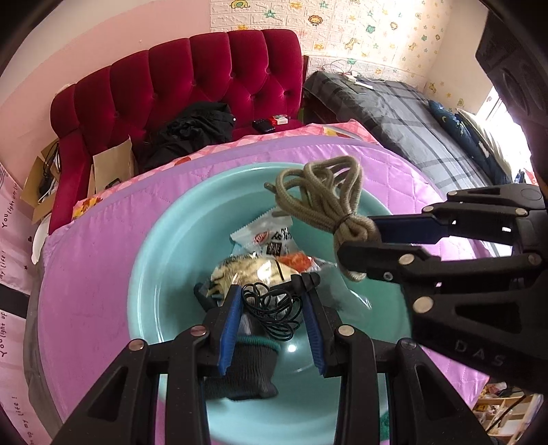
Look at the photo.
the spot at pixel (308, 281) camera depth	113 mm.
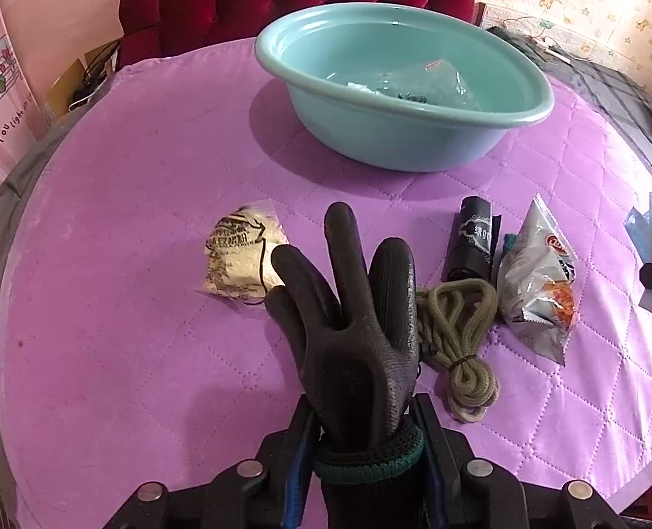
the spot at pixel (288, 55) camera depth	285 mm.
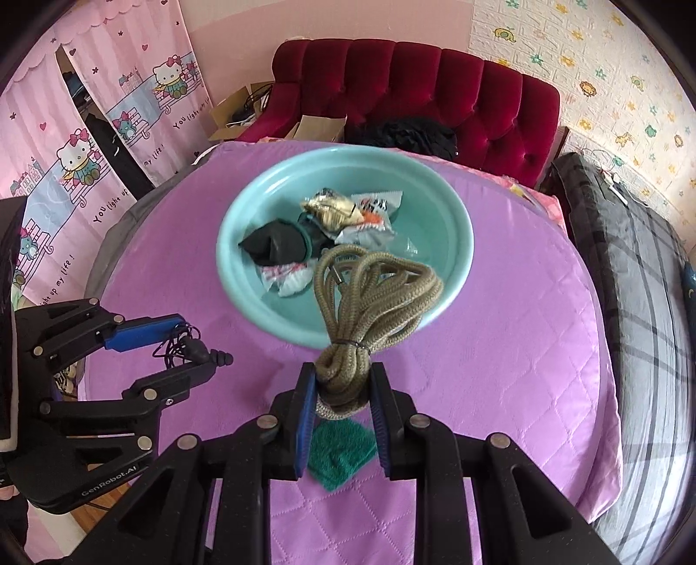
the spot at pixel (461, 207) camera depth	254 mm.
